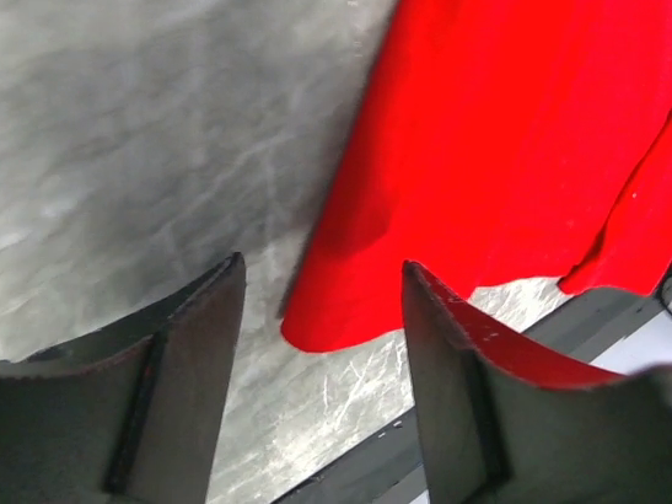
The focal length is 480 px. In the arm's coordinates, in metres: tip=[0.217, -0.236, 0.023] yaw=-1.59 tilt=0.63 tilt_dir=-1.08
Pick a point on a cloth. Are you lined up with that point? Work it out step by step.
Cloth: at (546, 126)
Going straight down, the gripper lands at: (298, 242)
Offset right in the picture ≈ 0.112 m
Offset up in the picture ≈ 0.018 m
Picture right, in the arm's axes = (cos(yaw), sin(yaw)) = (cos(-1.59), sin(-1.59)) = (-0.019, -1.000)
Picture up, in the arm's axes = (-sin(yaw), cos(yaw)) = (1.000, -0.019)
Move = offset right × picture right + offset up × picture up = 0.112 × (-0.019, -1.000) + 0.018 × (1.000, -0.019) = (0.016, -0.112) m
Goal = tip + move = (0.217, -0.236) + (0.016, -0.112) = (0.233, -0.348) m
Length of the move = √(0.016² + (-0.112)²) = 0.113 m
Lined up (within 0.02 m)? 0.113 ≥ 0.02, so no
